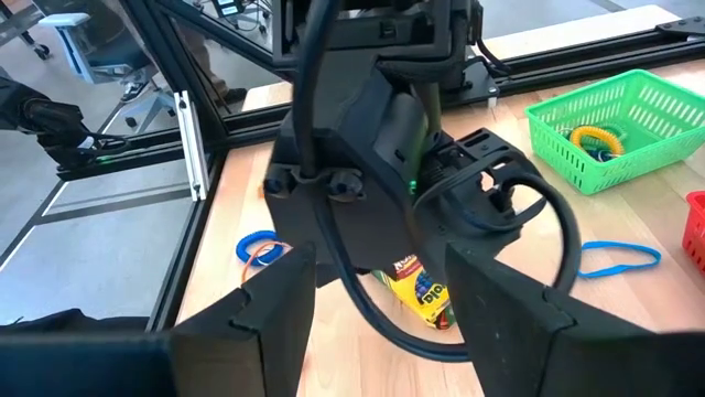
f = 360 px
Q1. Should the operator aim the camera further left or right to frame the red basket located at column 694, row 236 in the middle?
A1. Right

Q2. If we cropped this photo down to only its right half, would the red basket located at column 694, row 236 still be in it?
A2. Yes

